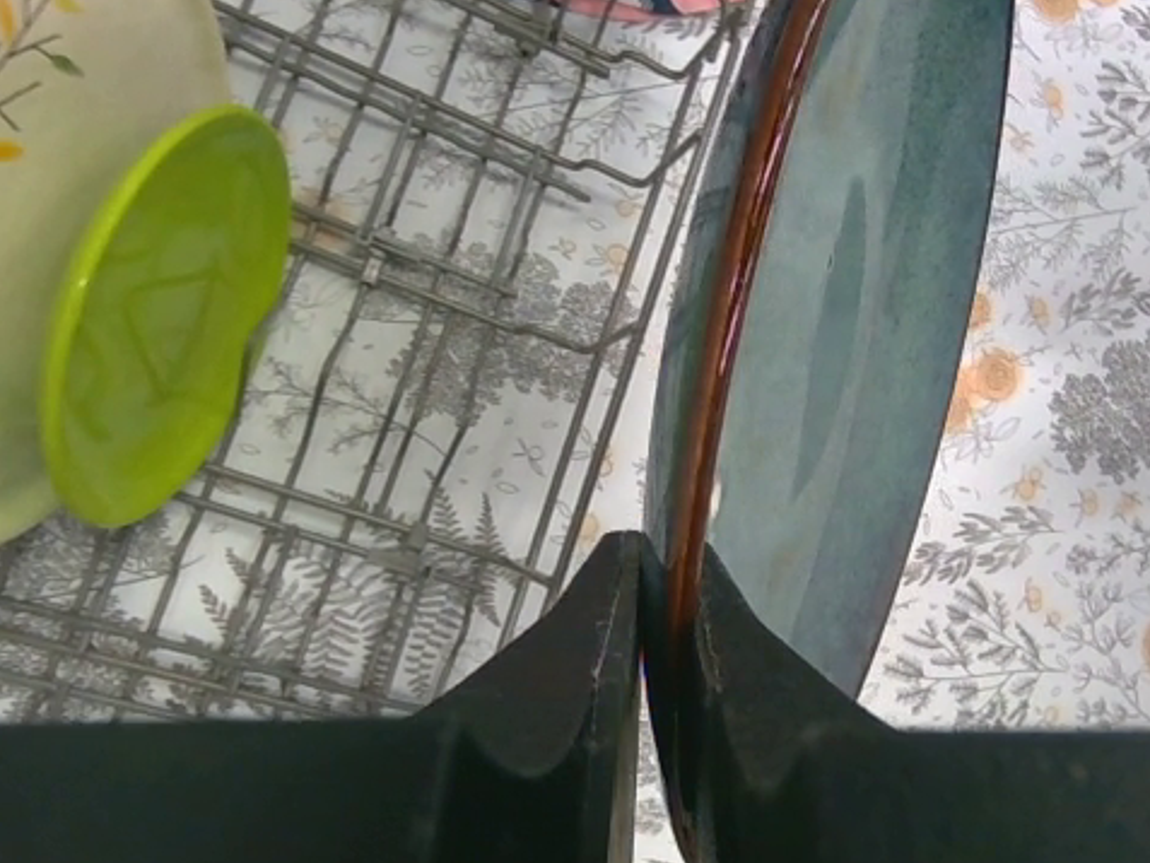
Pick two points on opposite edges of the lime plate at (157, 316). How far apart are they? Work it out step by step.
True span ≈ 14.4 cm
Opposite edges: (84, 522), (242, 107)
Span in pixels = √((242 - 84)² + (522 - 107)²) = 444 px
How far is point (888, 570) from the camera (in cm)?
26.3
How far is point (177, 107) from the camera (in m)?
0.333
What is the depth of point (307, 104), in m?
0.413
